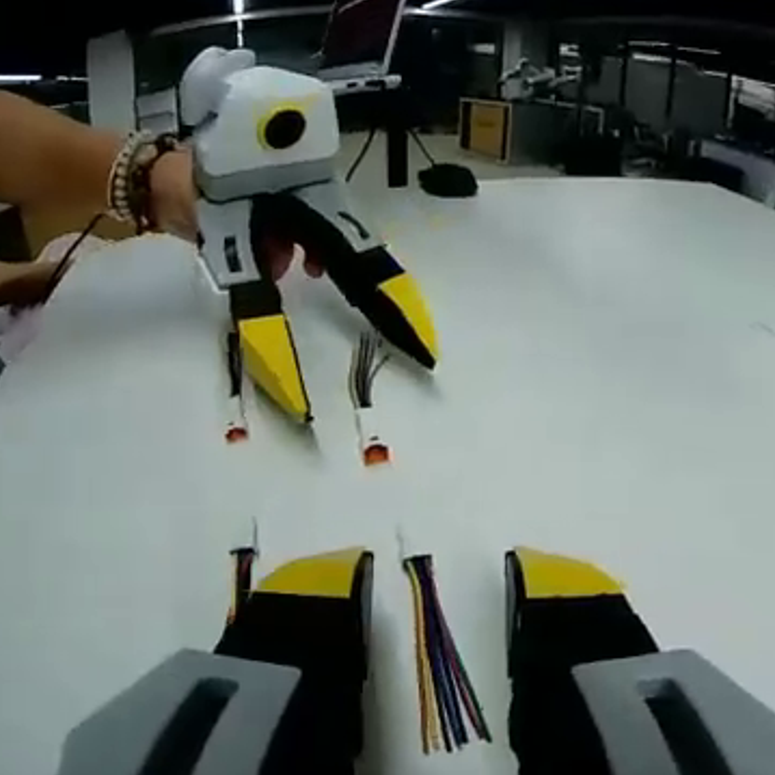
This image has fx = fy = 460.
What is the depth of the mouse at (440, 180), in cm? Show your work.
Physical size: about 7.4 cm
Endpoints: (419, 180), (476, 180)
Apparent size = 476 - 419 = 57 px
Distance from the camera = focal length * physical size / apparent size = 460 * 7.4 / 57 = 59.7 cm
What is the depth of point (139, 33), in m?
3.65
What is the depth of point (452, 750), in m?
0.09
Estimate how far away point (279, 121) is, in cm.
20.0
